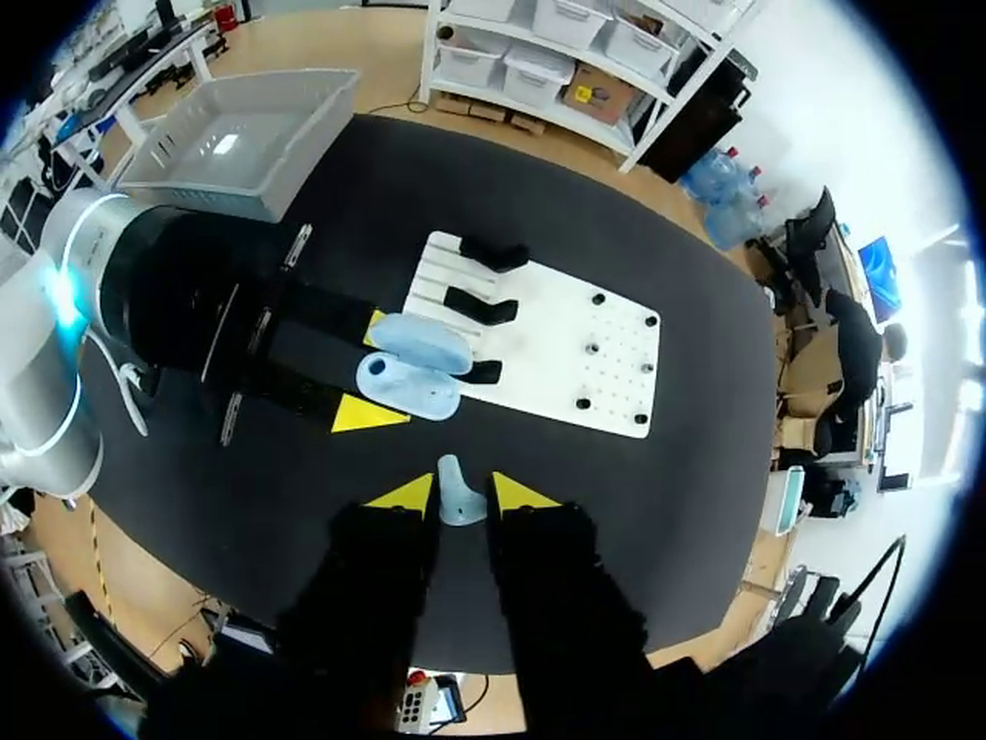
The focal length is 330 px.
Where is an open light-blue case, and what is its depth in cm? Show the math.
Location: (409, 370)
Edge pixels: (400, 409), (429, 320)
Apparent size = √((429 - 400)² + (409 - 320)²) = 94 px
True size ≈ 4.3 cm
Distance = focal length · true size / apparent size = 330 · 4.3 / 94 = 15.1 cm
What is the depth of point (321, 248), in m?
0.313
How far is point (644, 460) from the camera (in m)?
0.333
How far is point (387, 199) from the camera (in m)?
0.338
